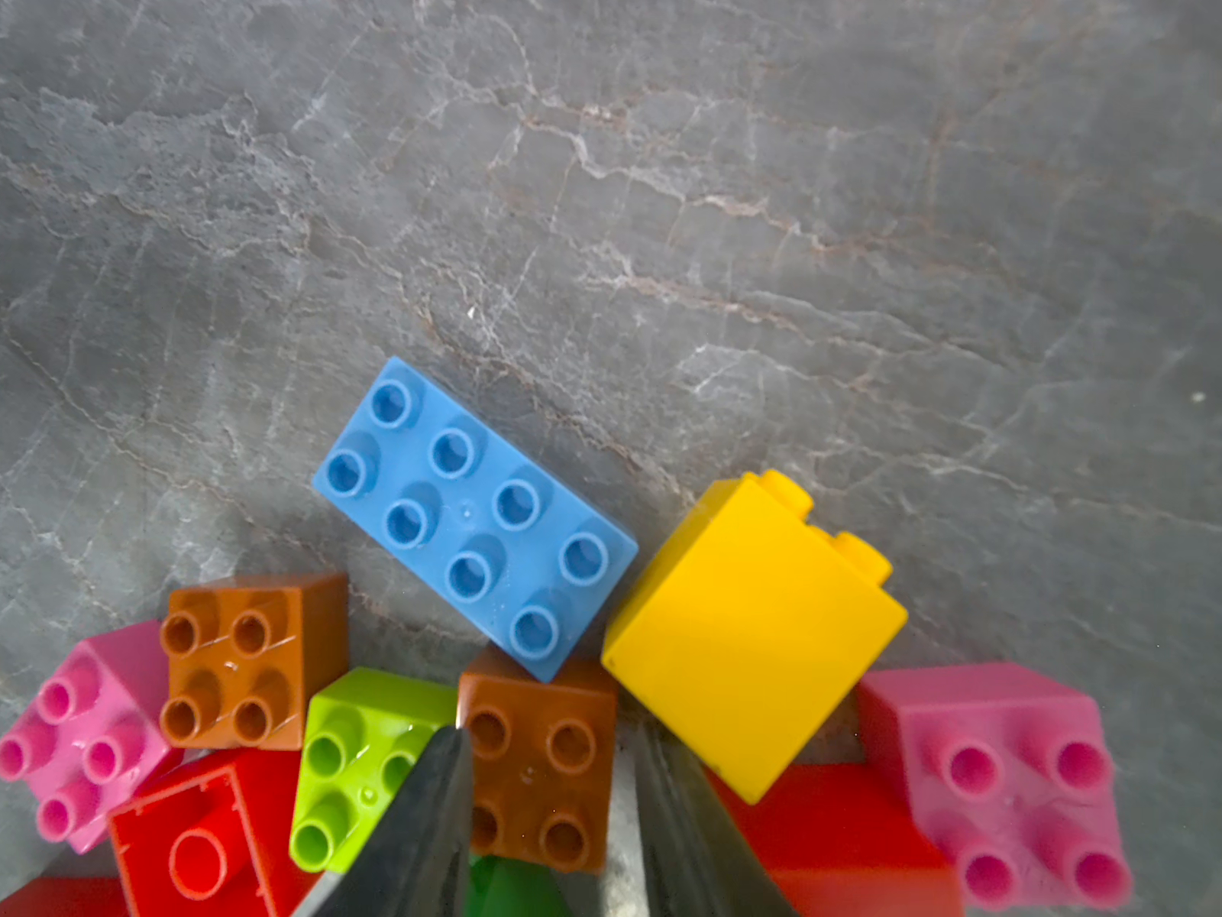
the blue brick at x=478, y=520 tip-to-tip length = 6.3 cm
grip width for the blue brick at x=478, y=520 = 3.1 cm
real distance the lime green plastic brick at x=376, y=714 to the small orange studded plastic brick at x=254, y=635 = 3.1 cm
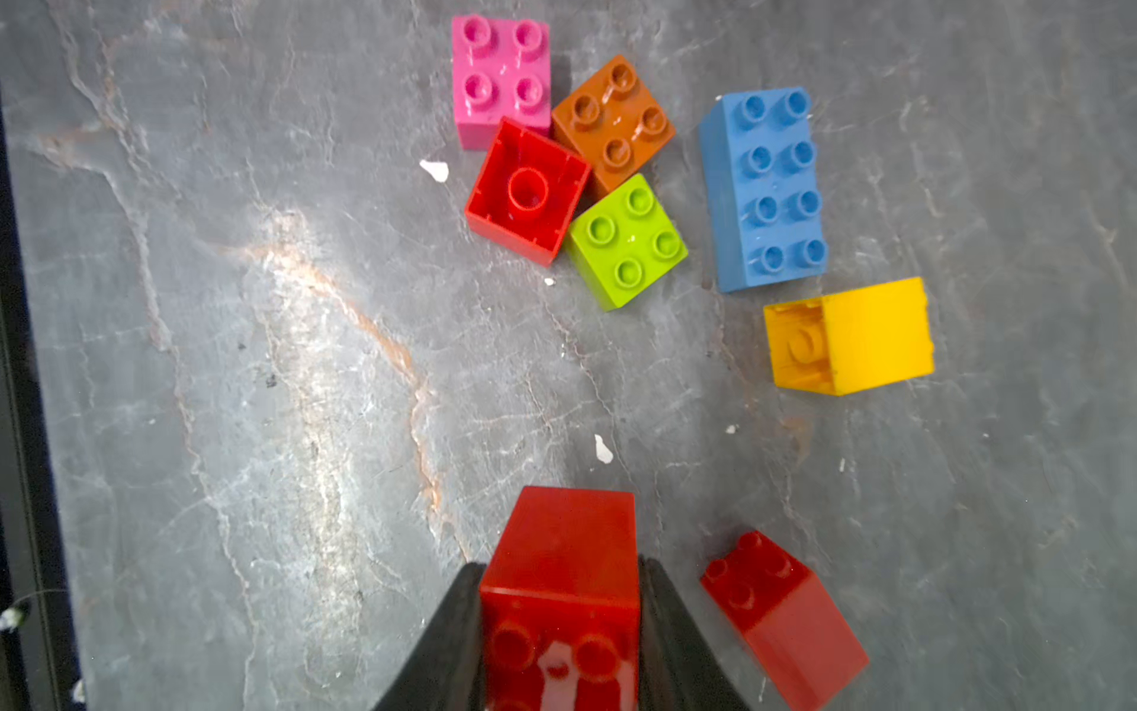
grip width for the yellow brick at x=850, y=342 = 3.1 cm
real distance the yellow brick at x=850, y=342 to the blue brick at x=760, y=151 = 6.8 cm
